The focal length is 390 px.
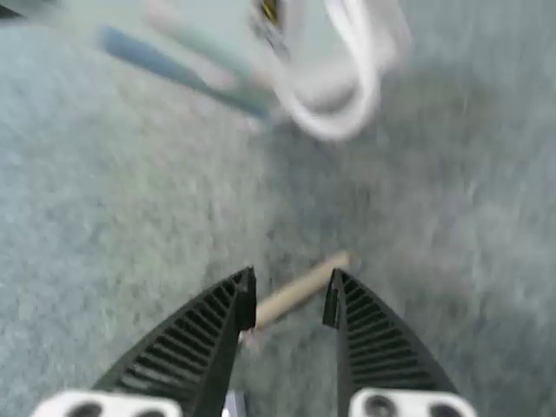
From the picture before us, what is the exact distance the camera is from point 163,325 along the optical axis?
99 millimetres

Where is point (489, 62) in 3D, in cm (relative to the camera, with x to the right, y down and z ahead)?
(14.5, -10.4, 28.1)

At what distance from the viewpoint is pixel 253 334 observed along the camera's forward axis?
0.223 m

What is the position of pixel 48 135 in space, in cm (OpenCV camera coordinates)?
(-20.3, -6.3, 33.6)

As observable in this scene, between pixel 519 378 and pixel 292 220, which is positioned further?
pixel 292 220

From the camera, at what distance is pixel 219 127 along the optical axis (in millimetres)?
302

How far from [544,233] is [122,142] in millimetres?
297

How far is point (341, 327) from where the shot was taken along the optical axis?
102mm

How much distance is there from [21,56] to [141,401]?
0.450 metres

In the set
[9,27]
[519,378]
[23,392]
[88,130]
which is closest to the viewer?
[519,378]

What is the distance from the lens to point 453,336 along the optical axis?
0.198m

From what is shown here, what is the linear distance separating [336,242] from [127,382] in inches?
6.53

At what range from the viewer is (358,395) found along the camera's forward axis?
0.076m

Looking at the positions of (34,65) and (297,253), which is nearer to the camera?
(297,253)

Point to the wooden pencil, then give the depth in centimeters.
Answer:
(306, 285), 22.7 centimeters

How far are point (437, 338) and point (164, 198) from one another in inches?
7.75

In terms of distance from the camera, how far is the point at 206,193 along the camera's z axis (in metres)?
0.275

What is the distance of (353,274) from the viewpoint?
8.78 inches
